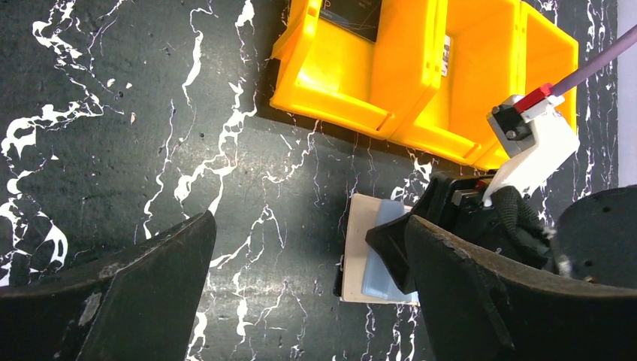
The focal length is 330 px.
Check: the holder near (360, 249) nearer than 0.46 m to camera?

Yep

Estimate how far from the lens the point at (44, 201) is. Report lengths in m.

The point at (44, 201) sits about 0.215 m away.

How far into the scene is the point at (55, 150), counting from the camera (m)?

0.219 m or so.

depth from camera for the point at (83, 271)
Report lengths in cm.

Its depth is about 8.2 cm.

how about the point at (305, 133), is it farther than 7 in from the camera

Yep

